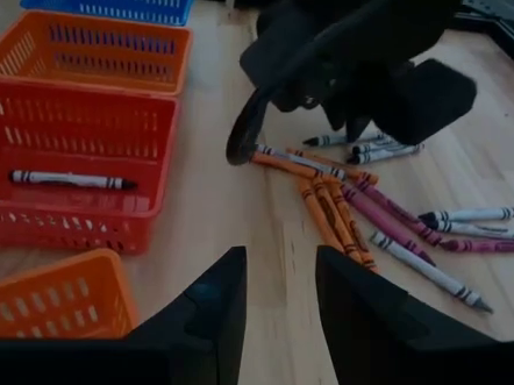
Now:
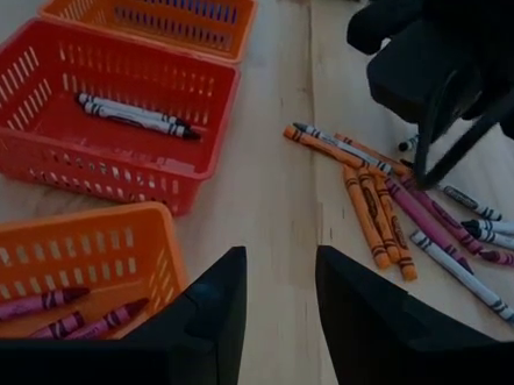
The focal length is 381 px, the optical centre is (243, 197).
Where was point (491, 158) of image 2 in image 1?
[440, 150]
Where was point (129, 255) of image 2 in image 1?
[88, 304]
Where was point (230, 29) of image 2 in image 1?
[171, 60]
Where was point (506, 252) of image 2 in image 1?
[464, 239]
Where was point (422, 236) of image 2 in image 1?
[382, 236]
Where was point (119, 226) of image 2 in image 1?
[72, 278]
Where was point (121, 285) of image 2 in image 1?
[84, 334]
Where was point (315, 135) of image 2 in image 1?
[267, 152]
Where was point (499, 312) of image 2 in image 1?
[464, 299]
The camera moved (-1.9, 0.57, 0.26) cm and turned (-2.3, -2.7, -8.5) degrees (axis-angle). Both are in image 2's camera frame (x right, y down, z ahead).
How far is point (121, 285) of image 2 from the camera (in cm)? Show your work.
Same point in image 1: (84, 334)
Lens distortion: small
Corrected for the turn = (84, 334) rotated by (2.3, 2.7, 8.5) degrees = (90, 292)
Parallax in x = 90 − 121 = -31 px
Pixels from centre = 90 − 243 = -153 px
Depth = (focal length × move right − pixels from centre × move ahead) ÷ parallax = (381 × (-1.9) − (-153) × 0.26) ÷ (-31) = (-723.9 − (-39.78)) ÷ (-31) = -684.12 ÷ (-31) = 22.1 cm
